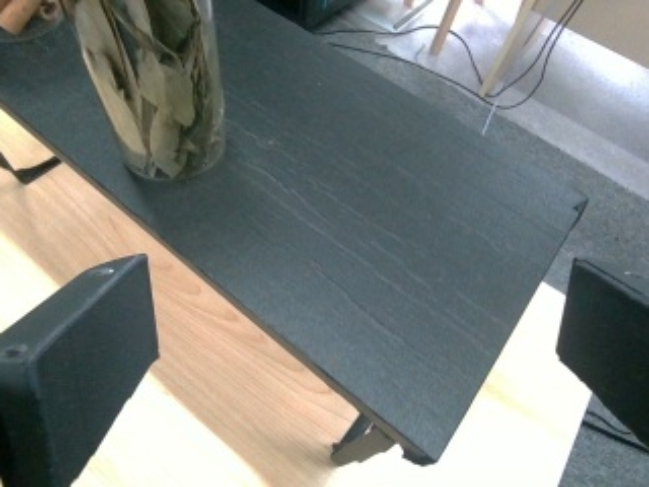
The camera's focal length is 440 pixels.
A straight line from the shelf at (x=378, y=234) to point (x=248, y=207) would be 78 mm long.
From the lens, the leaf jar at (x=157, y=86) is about 210 mm away.
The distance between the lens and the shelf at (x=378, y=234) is 258 mm.
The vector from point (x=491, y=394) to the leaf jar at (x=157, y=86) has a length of 413 mm.
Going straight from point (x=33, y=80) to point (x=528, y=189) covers 339 mm.
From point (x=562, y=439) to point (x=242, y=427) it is 312 mm.
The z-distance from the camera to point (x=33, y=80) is 293 mm.
